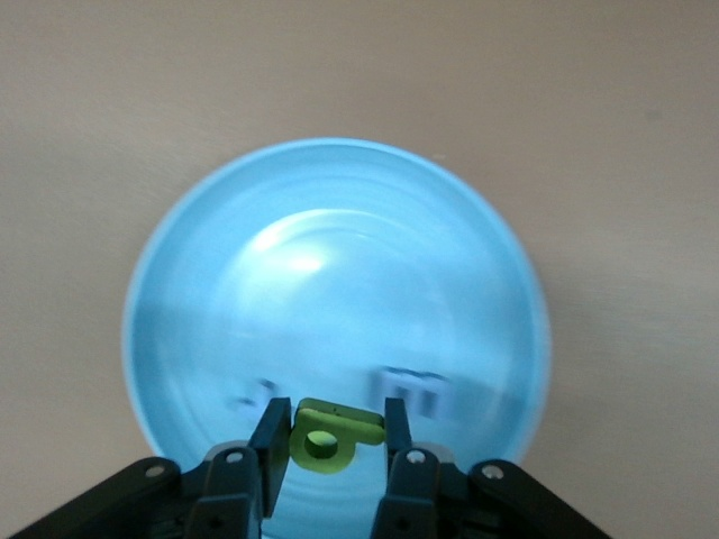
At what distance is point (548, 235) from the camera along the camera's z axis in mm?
225

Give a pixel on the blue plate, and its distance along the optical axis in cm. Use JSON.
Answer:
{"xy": [180, 282], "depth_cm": 22.0}

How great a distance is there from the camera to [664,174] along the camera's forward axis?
0.221 metres

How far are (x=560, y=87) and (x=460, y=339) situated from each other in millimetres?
139

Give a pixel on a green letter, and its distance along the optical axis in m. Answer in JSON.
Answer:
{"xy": [326, 436], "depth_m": 0.148}

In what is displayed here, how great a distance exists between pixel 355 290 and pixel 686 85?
0.197 metres

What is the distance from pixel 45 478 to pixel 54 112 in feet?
0.671

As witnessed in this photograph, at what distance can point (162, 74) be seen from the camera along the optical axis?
22.9 cm

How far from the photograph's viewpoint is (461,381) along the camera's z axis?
0.732ft

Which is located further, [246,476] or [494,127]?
[494,127]

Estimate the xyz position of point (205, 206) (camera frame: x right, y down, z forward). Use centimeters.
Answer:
(-7.7, -3.3, 21.1)

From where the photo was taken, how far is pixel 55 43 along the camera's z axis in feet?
0.758

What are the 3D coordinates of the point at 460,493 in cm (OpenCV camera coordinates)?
(2.4, 5.5, 10.9)

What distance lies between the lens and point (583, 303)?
22.6cm

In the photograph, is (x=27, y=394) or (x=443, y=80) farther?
(x=27, y=394)

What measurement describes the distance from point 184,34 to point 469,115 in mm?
155

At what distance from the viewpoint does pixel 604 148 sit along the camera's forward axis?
0.221 m

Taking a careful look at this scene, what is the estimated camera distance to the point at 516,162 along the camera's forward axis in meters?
0.224
